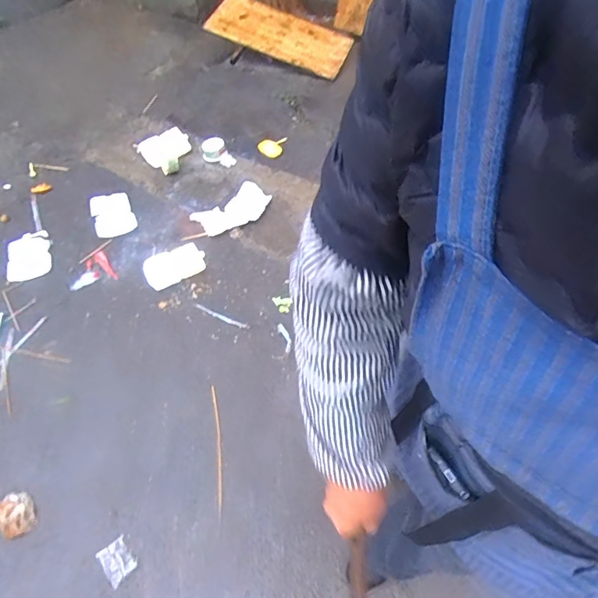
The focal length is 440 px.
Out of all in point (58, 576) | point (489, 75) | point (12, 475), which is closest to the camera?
point (489, 75)

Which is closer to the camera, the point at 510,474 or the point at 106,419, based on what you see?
the point at 510,474

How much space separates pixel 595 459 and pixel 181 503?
3.920 feet

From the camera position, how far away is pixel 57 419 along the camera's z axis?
1.330 meters

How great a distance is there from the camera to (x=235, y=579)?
3.648 ft

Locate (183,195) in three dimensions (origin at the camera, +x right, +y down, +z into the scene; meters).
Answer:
(-0.548, -0.489, 2.079)

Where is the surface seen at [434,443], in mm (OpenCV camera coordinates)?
(143, 153, 464)

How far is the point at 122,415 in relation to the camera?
133.5cm

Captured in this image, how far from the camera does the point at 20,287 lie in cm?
167.4

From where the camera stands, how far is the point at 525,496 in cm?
27.6

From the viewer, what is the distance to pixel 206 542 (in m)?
1.151

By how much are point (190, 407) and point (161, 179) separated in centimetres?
128.7

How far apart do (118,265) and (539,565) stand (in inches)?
64.36

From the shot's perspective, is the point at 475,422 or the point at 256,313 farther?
the point at 256,313

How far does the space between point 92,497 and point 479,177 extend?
135.0 cm

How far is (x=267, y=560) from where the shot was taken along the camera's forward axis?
1.131 m

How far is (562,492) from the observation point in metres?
0.250

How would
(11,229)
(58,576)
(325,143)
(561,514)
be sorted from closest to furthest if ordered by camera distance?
(561,514) < (58,576) < (11,229) < (325,143)

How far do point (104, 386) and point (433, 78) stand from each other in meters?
1.428

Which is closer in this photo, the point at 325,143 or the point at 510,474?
the point at 510,474

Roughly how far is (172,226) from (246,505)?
3.815ft

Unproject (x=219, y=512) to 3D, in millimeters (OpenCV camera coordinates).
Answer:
(-215, 579, 1192)

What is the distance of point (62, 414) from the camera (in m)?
1.338
